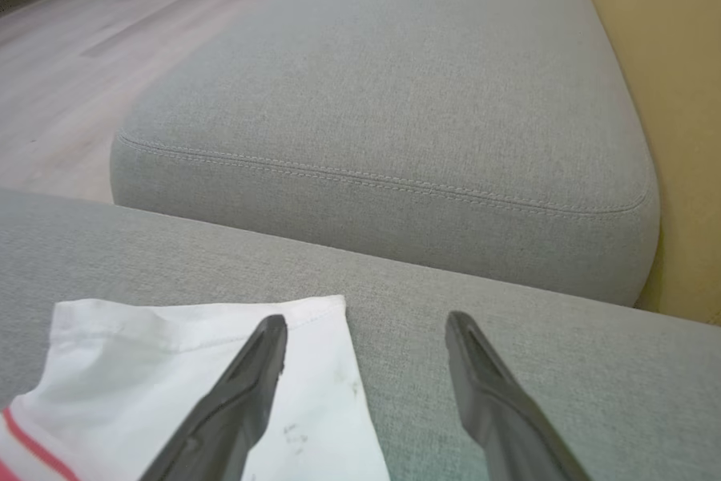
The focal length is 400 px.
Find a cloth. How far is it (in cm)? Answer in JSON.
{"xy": [50, 467], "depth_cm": 13.1}
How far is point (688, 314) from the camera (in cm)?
33.0
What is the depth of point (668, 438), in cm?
15.4
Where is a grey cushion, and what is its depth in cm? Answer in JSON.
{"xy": [400, 123], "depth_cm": 35.0}
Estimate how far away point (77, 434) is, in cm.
14.2
